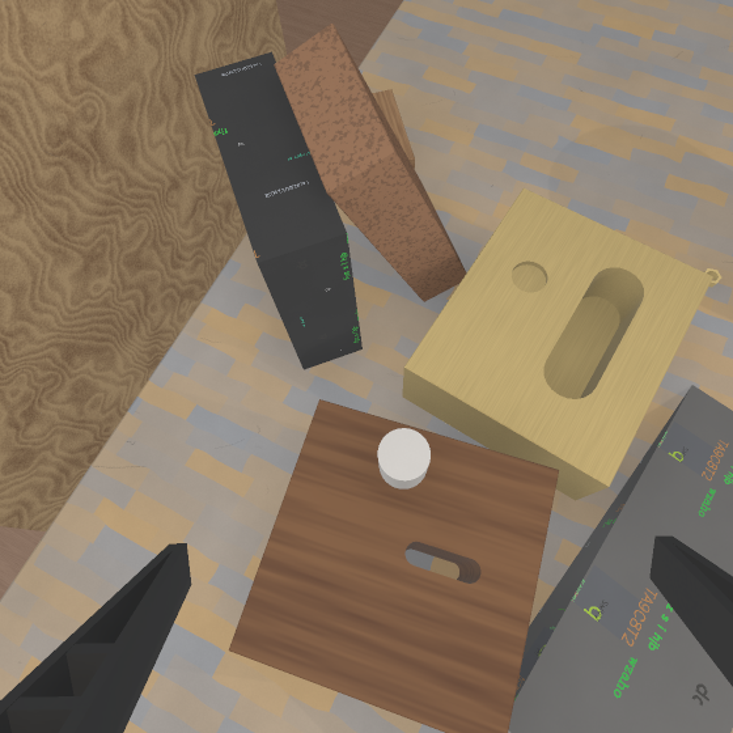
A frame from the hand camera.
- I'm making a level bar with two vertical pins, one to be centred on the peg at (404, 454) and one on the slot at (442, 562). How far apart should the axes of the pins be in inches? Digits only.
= 1.7
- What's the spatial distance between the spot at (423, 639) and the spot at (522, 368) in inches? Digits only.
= 5.2
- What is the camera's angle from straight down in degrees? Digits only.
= 21
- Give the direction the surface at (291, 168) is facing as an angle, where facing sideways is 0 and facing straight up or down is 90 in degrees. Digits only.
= 90
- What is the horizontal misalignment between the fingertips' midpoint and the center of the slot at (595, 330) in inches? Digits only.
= 5.9
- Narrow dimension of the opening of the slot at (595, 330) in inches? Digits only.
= 1.0
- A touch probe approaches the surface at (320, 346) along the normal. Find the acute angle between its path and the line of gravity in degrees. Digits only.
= 90
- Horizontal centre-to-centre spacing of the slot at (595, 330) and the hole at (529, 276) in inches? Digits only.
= 1.7
